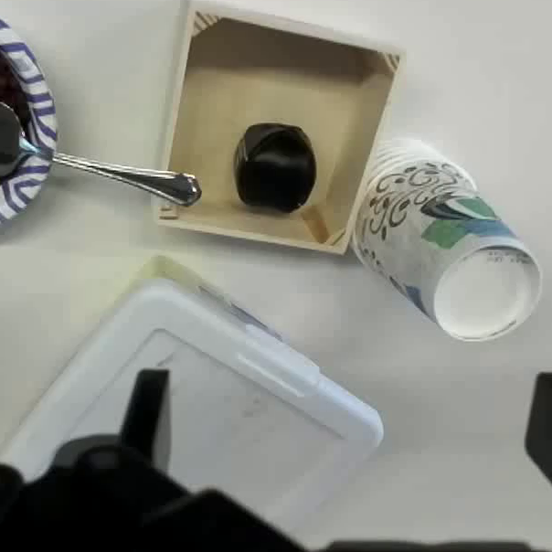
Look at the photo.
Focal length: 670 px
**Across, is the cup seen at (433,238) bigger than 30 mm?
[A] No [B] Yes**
B

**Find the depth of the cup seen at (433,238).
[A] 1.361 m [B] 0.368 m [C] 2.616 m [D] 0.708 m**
B

